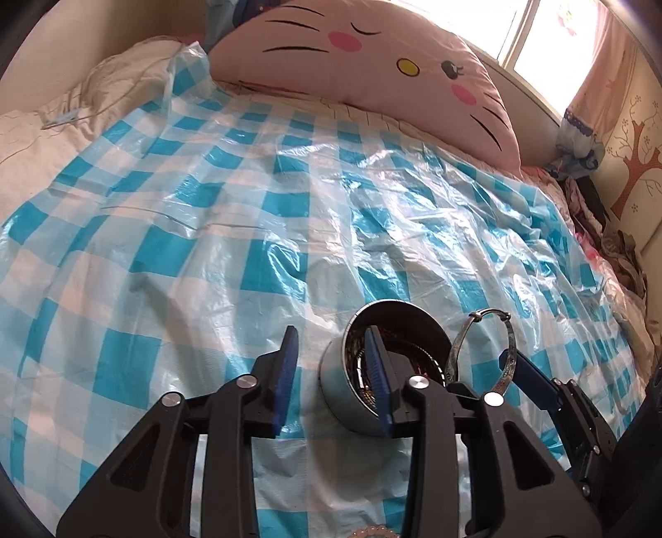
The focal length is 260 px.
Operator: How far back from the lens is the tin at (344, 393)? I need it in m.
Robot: 0.14 meters.
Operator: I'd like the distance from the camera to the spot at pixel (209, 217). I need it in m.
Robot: 0.24 meters.
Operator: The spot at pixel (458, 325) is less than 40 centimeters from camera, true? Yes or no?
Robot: Yes.
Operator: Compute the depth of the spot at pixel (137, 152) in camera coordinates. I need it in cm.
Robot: 27 centimeters.
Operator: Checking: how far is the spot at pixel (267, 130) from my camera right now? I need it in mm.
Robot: 455 millimeters.
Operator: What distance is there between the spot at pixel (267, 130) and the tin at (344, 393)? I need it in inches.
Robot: 19 inches.
